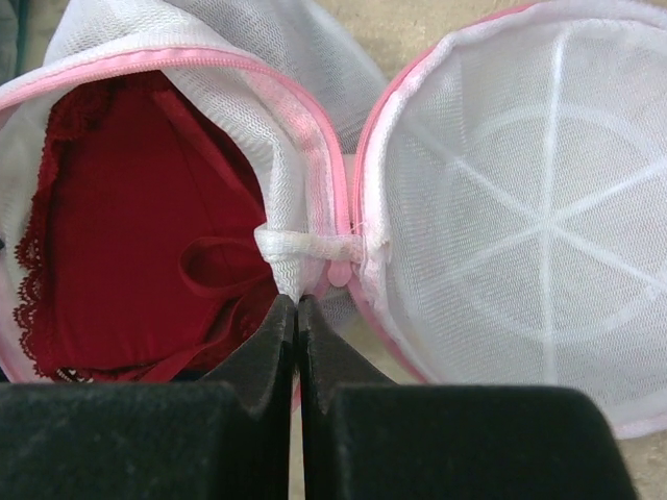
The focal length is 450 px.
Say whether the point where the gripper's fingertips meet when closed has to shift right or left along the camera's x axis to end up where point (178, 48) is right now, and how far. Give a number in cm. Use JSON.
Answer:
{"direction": "left", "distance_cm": 3.1}

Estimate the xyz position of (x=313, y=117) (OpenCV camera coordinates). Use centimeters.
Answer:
(-0.6, -4.0, 13.7)

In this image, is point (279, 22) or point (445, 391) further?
point (279, 22)

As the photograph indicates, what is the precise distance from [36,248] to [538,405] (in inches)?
7.71

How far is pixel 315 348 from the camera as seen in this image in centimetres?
9.6

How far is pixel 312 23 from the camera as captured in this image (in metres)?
0.192

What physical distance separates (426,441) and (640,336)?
174 millimetres

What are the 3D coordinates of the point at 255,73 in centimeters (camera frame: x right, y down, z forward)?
(-2.3, -5.2, 13.3)

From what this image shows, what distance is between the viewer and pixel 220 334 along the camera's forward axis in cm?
16.6

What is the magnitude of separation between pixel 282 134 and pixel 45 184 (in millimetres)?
105

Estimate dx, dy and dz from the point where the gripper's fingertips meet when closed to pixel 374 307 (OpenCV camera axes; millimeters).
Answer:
(26, 2, 3)

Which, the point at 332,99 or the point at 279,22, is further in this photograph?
the point at 332,99

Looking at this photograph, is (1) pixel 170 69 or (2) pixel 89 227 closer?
(1) pixel 170 69

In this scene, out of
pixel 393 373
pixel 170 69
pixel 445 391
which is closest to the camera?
pixel 445 391

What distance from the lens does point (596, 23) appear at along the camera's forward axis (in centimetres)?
16.6

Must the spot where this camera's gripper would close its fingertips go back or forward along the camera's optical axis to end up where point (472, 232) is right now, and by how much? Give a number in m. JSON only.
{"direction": "forward", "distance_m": 0.031}

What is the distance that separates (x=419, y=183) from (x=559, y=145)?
5.6 cm

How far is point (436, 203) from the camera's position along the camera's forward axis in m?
0.175

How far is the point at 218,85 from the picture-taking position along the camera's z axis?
133 millimetres

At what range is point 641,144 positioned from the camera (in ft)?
0.564

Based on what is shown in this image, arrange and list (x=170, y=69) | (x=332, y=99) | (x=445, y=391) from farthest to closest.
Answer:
(x=332, y=99)
(x=170, y=69)
(x=445, y=391)

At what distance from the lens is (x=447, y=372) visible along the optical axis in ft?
0.560

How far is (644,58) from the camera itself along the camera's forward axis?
167 mm

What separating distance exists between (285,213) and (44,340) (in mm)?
119

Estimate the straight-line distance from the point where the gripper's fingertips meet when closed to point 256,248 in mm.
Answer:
30

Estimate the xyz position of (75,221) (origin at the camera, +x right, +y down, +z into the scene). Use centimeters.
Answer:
(-10.4, -1.2, 17.5)

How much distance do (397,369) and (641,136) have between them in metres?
0.136
